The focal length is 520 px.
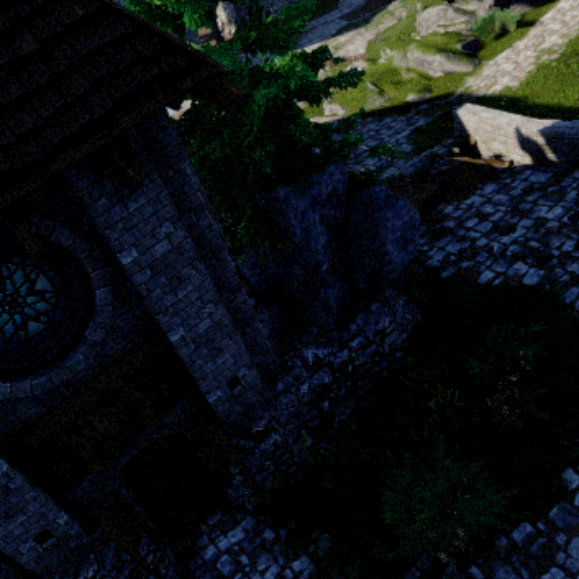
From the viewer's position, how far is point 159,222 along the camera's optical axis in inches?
270

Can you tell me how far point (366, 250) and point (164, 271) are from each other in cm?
424

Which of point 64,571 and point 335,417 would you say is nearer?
point 64,571

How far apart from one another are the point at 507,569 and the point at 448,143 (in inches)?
429

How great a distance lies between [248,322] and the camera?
871 cm

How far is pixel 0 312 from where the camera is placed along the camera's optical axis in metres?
6.47

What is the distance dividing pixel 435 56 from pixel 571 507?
62.8ft

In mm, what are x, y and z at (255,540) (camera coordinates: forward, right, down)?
(9531, -687, 4779)

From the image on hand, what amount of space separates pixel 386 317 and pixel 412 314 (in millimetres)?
706

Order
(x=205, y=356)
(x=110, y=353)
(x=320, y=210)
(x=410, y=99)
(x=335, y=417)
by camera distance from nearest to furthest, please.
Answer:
(x=110, y=353) → (x=205, y=356) → (x=320, y=210) → (x=335, y=417) → (x=410, y=99)

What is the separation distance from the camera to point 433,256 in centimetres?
1192

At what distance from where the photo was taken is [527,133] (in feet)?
44.4

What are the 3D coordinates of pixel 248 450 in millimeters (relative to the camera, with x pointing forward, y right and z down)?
(9226, -782, 2934)

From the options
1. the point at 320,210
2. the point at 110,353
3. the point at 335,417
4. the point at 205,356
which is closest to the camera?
the point at 110,353

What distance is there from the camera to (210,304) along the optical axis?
25.7 ft

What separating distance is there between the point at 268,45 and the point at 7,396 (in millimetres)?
7354

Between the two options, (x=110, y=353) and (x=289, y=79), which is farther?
(x=289, y=79)

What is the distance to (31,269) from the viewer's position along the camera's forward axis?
656 centimetres

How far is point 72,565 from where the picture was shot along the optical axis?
7.84 m

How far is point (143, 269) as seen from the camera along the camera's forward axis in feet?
22.7

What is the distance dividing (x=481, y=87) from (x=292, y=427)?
55.7 feet

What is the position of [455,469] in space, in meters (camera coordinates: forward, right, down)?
(8.84, 2.68, 3.03)
